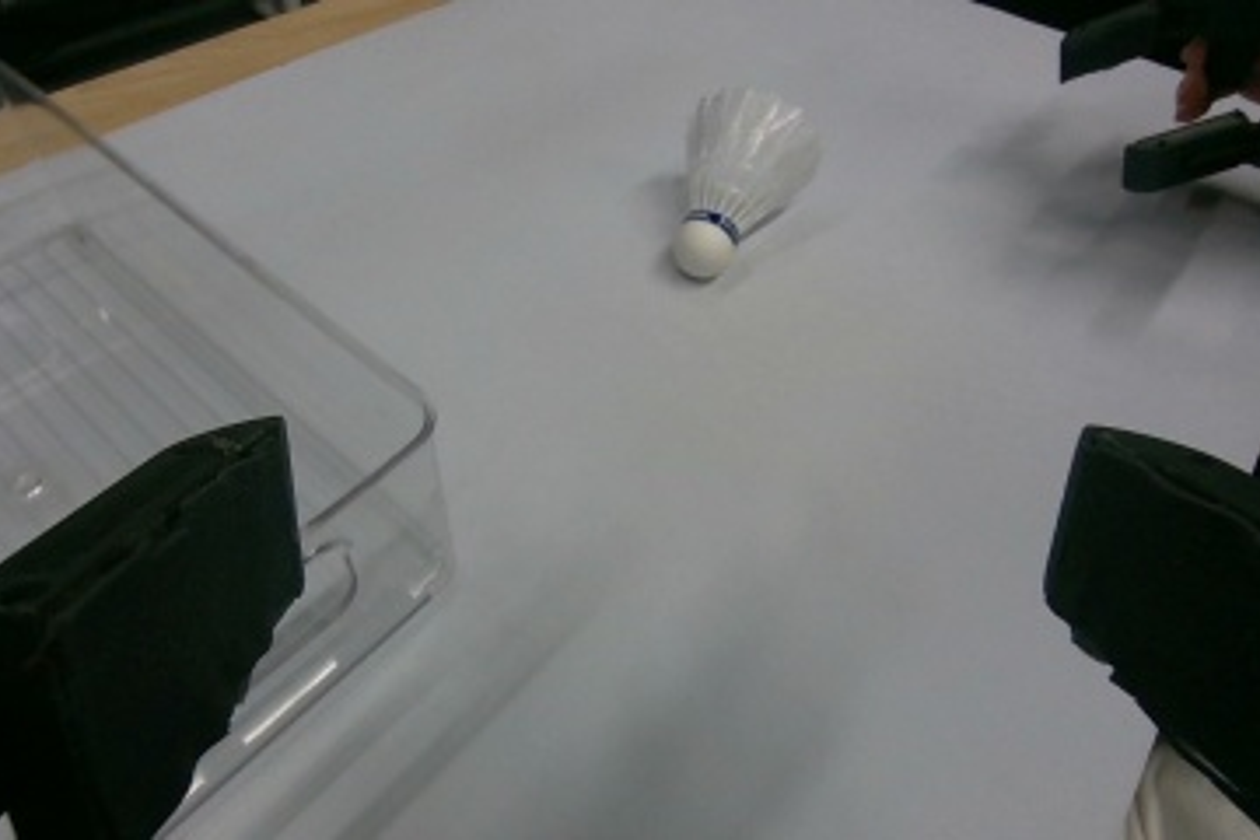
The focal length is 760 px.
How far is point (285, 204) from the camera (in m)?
0.352
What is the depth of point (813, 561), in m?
0.253
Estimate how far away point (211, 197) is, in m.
0.352
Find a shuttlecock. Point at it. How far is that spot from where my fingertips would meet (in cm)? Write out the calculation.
Where the fingertips would meet: at (666, 471), depth ≈ 11.4 cm
Shuttlecock: at (754, 138), depth ≈ 32.8 cm
Forward = object depth - fingertip depth = 32.8 - 11.4 = 21.4 cm
Right of the fingertips ≈ 5.6 cm
Down from the fingertips ≈ -13.0 cm
Total distance = √(forward² + right² + down²) = √(21.4² + 5.6² + (-13.0)²) = 25.7 cm
